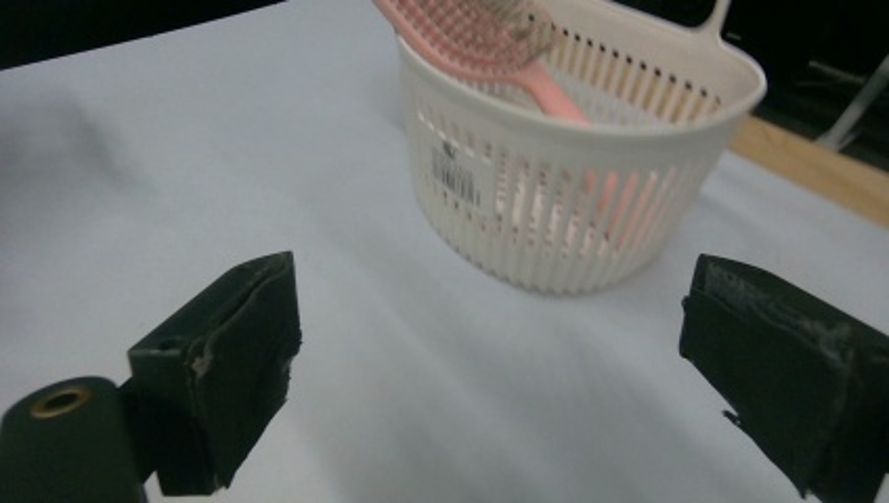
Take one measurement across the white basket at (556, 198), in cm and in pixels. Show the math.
Physical size: about 13.7 cm
Edges: (411, 159), (732, 131)
Apparent size = sqrt((732 - 411)^2 + (159 - 131)^2) = 322 px
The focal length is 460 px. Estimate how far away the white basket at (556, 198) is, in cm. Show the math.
Depth = focal length * physical size / apparent size = 460 * 13.7 / 322 = 19.6 cm
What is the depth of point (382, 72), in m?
0.378
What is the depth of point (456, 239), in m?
0.237
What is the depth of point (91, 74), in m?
0.367
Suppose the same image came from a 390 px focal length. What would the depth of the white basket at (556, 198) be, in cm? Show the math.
Depth = focal length * physical size / apparent size = 390 * 13.7 / 322 = 16.6 cm
